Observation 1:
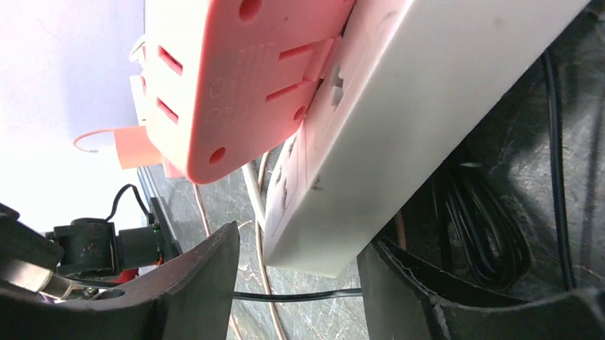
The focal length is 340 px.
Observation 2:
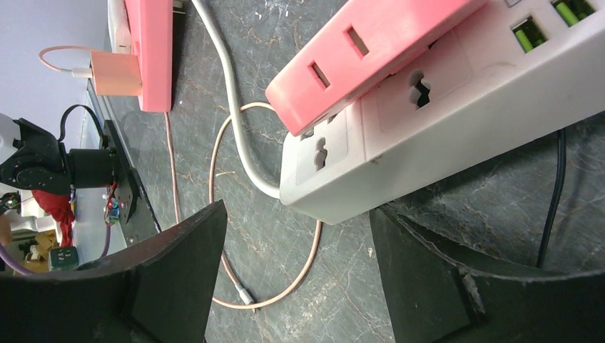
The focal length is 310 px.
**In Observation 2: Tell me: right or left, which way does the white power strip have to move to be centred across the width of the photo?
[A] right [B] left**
[B]

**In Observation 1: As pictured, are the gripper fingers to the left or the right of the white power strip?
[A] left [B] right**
[A]

